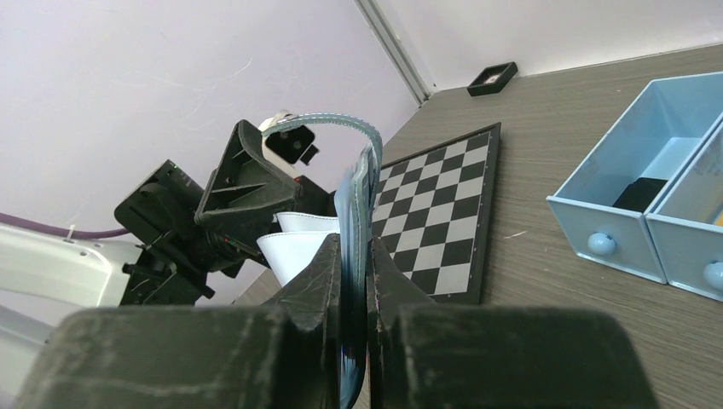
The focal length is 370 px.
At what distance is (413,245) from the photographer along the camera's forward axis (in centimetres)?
45.8

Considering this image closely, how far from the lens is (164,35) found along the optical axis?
0.629 meters

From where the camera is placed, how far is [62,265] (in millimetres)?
318

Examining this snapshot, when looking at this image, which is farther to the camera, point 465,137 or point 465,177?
point 465,137

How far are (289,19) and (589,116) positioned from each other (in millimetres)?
574

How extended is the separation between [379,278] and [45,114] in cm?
69.8

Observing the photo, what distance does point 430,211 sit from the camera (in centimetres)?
48.9

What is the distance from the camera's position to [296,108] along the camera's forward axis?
76.6 cm

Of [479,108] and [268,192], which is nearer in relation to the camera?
[268,192]

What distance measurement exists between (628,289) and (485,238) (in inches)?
5.32

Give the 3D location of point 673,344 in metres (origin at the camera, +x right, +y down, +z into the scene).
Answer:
(0.212, 0.095, 0.249)

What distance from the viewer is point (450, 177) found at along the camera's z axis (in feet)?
1.700

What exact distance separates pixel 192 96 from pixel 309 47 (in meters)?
0.258

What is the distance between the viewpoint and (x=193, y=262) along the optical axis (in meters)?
0.354

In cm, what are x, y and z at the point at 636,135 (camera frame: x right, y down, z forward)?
(25.4, -6.6, 33.9)

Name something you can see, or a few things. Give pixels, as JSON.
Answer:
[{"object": "card holder", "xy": [360, 175]}]

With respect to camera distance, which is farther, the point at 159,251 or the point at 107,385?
the point at 159,251

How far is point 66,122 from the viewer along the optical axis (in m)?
0.578
